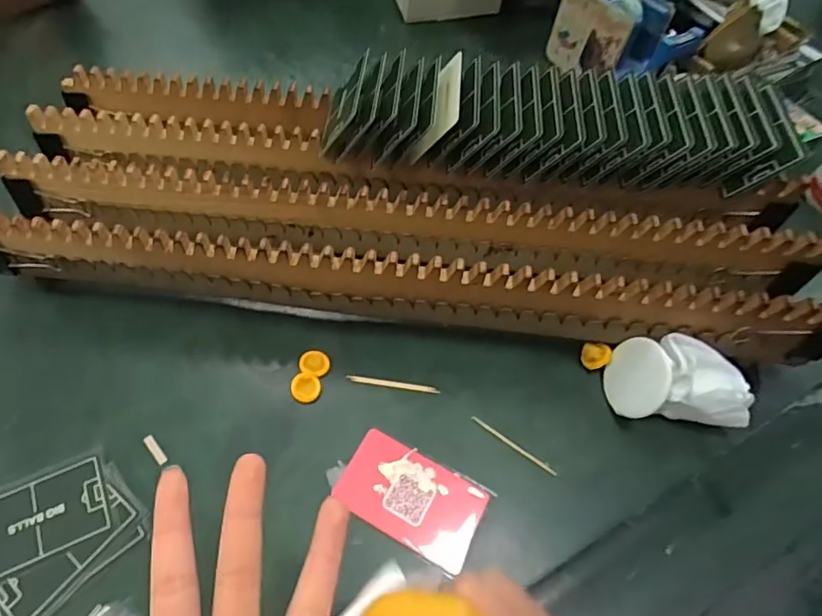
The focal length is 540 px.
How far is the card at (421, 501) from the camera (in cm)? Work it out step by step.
Endpoints: (350, 458), (473, 537)
True size ≈ 9.1 cm
Apparent size = √((473 - 350)² + (537 - 458)²) = 146 px
Depth = focal length · true size / apparent size = 540 · 9.1 / 146 = 33.7 cm
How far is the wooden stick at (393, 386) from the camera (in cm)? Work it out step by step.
Endpoints: (346, 377), (440, 391)
True size ≈ 6.6 cm
Apparent size = √((440 - 346)² + (391 - 377)²) = 95 px
Depth = focal length · true size / apparent size = 540 · 6.6 / 95 = 37.5 cm
